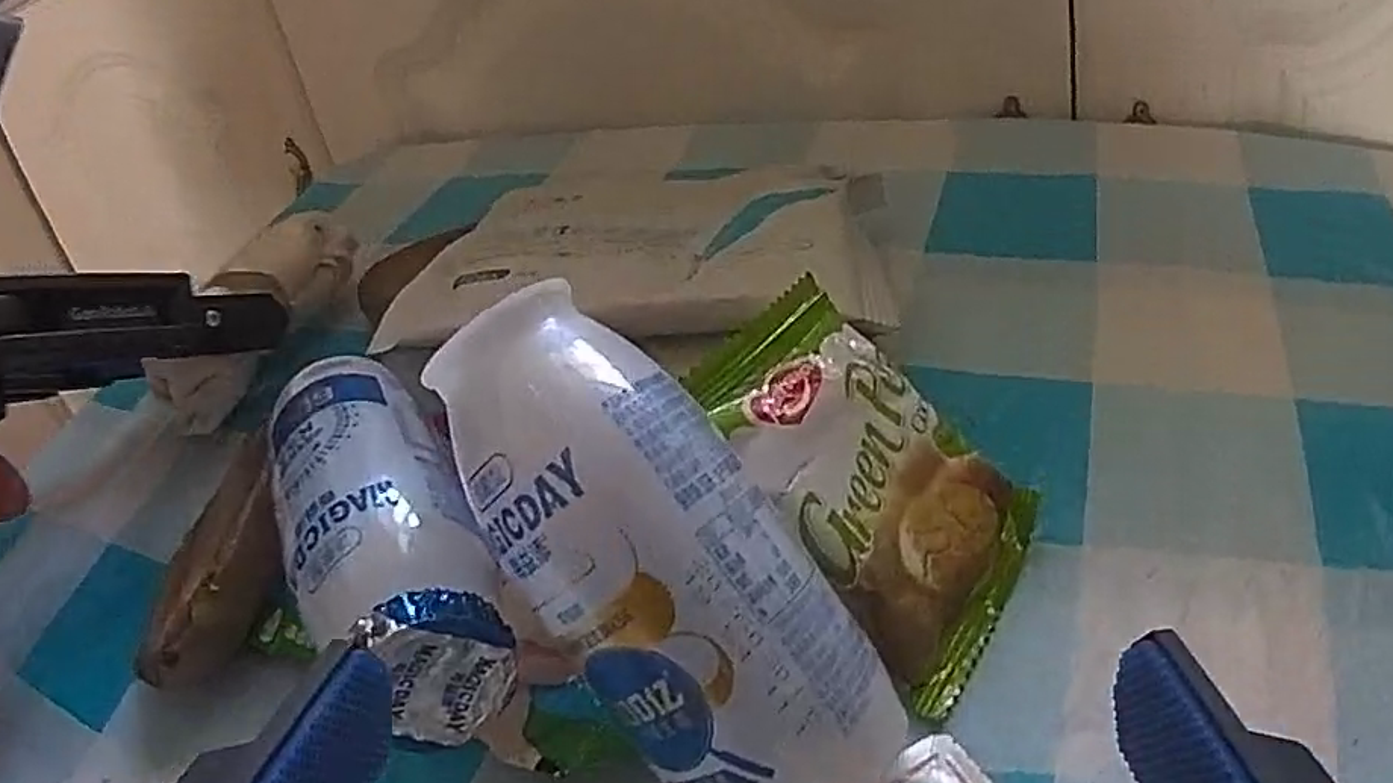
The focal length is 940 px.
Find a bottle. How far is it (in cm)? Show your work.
Position in the image: (624, 520)
Endpoints: (559, 640), (759, 490)
Size in the image = √((759 − 559)² + (640 − 490)²) = 250 px
Physical size ≈ 3.8 cm
Depth = focal length × physical size / size in the image = 940 × 3.8 / 250 = 14.3 cm
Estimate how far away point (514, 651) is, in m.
0.16
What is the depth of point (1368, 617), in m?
0.16
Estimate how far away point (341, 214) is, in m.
0.40
